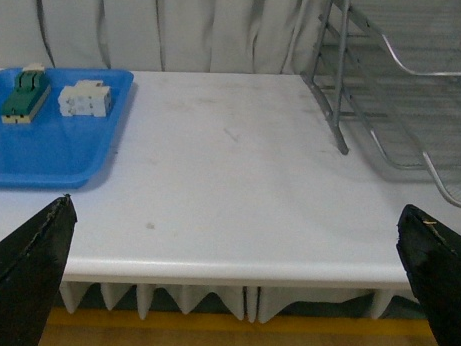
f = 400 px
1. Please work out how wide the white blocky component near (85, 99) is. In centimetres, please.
The physical width of the white blocky component near (85, 99) comes out to 8.3 cm.
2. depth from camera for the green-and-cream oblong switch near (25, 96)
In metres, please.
The green-and-cream oblong switch near (25, 96) lies at roughly 0.651 m from the camera.
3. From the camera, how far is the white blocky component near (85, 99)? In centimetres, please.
Looking through the camera, the white blocky component near (85, 99) is about 63.7 cm away.
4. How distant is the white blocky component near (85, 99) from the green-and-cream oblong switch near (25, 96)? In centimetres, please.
Going straight from the green-and-cream oblong switch near (25, 96) to the white blocky component near (85, 99) covers 10.3 cm.
